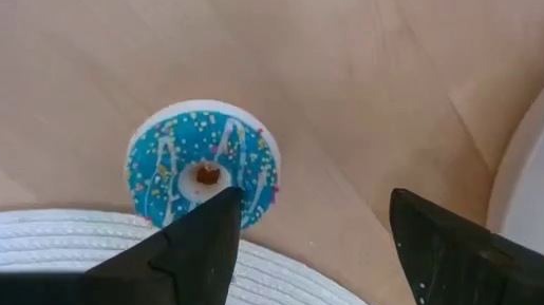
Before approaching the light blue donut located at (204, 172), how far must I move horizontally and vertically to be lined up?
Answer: left 38 mm, then up 9 mm
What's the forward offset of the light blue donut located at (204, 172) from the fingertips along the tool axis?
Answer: 9 mm
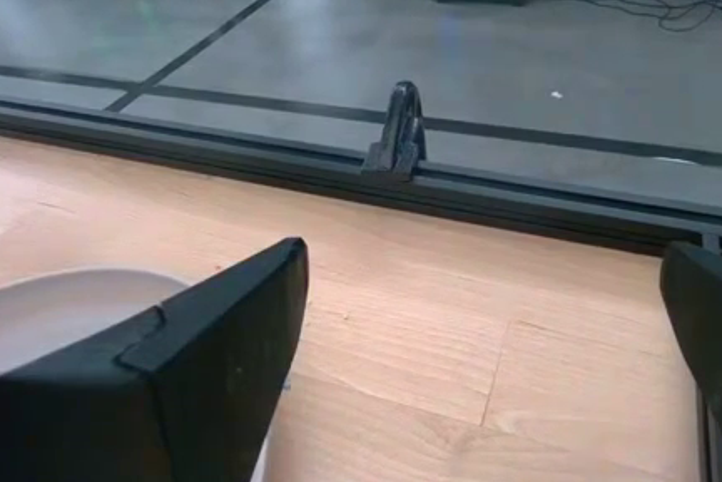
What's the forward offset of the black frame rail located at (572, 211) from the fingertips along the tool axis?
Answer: 144 mm
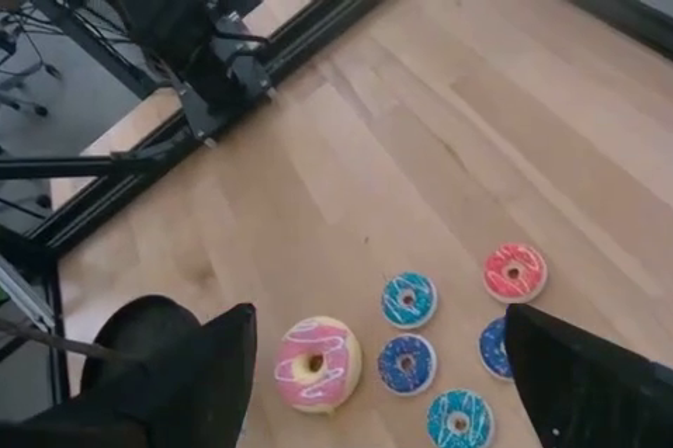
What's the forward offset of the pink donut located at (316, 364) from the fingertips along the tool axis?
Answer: 248 mm
